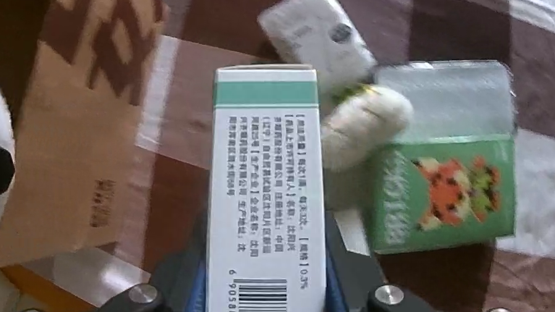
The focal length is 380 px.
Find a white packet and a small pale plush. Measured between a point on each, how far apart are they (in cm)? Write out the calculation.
White packet: at (315, 34), depth ≈ 28.8 cm
Small pale plush: at (364, 127), depth ≈ 25.8 cm
Gap across the image ≈ 7.7 cm
Depth gap = 28.8 - 25.8 = 3.0 cm
Distance = √(gap across the image² + depth gap²) = √(7.7² + 3.0²) = 8.3 cm
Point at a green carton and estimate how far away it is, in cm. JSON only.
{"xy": [445, 195], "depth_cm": 25.0}
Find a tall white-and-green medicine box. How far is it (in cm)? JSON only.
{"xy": [266, 220], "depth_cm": 9.6}
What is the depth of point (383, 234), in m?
0.254
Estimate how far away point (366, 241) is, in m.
0.264
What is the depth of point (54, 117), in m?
0.211
